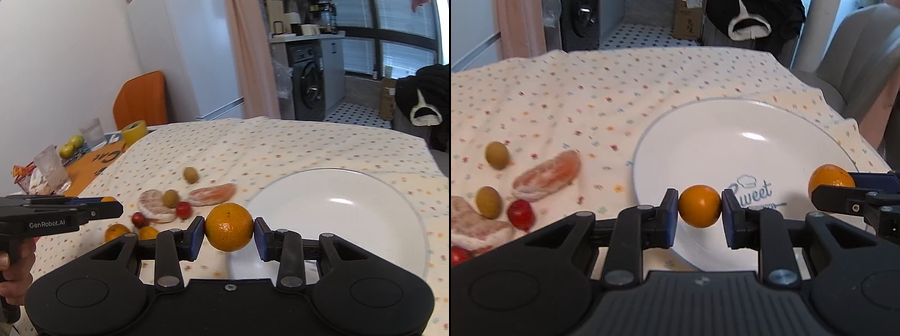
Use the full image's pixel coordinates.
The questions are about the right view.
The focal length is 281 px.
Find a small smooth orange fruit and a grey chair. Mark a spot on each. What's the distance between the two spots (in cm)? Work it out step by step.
Small smooth orange fruit: pixel (700, 205), depth ≈ 13.2 cm
Grey chair: pixel (866, 55), depth ≈ 92.9 cm
Difference across the image ≈ 72.1 cm
Depth difference = 92.9 − 13.2 = 79.7 cm
Straight-line distance = √(difference across the image² + depth difference²) = √(72.1² + 79.7²) = 107.5 cm
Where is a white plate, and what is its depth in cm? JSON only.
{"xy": [704, 137], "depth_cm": 27.5}
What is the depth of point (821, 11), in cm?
108.5
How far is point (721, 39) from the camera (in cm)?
116.2
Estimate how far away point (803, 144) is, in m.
0.28
